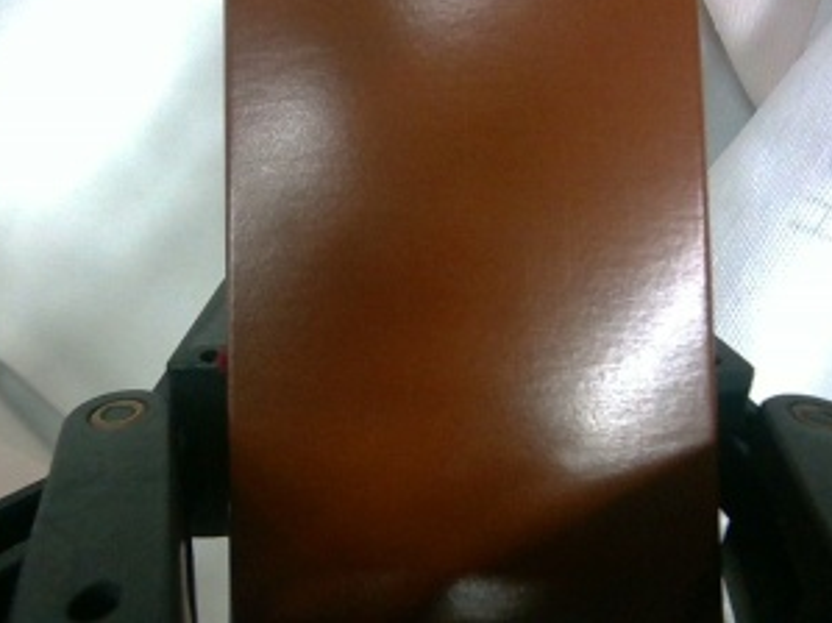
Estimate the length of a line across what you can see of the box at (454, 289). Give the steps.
Actual span ≈ 5.6 cm
Opposite edges: (232, 289), (708, 289)
Span in pixels = 708 - 232 = 476 px
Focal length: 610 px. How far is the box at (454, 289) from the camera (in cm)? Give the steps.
Distance = focal length × actual span / span in pixels = 610 × 5.6 / 476 = 7.2 cm
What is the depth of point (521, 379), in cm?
7.0
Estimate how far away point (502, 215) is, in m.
0.07
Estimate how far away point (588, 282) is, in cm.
7.1
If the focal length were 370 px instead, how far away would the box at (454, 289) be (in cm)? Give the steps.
Distance = focal length × actual span / span in pixels = 370 × 5.6 / 476 = 4.4 cm
